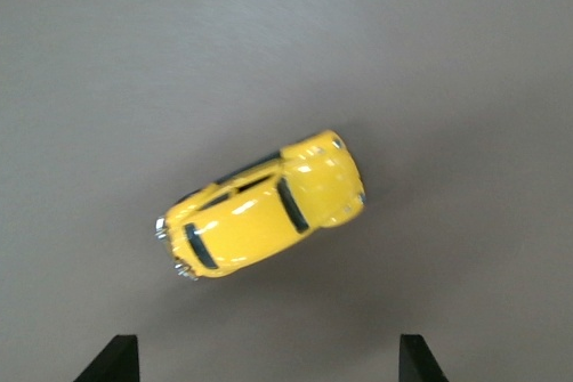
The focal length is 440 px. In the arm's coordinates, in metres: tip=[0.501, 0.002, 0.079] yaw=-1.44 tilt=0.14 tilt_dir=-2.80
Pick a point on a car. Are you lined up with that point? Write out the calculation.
Car: at (263, 219)
Spot straight below the gripper: (274, 252)
Error right in the picture ≈ -0.004 m
Error up in the picture ≈ 0.029 m
Picture right, in the arm's axes = (cos(yaw), sin(yaw)) = (cos(-1.44), sin(-1.44)) = (0.130, -0.991)
Picture up, in the arm's axes = (-sin(yaw), cos(yaw)) = (0.991, 0.130)
Move = error right × picture right + error up × picture up = -0.004 × (0.130, -0.991) + 0.029 × (0.991, 0.130) = (0.028, 0.008) m
Target = tip + move = (0.501, 0.002) + (0.028, 0.008) = (0.529, 0.010) m
Length of the move = √(0.028² + 0.008²) = 0.029 m
Lined up (within 0.02 m)? 0.029 ≥ 0.02, so no
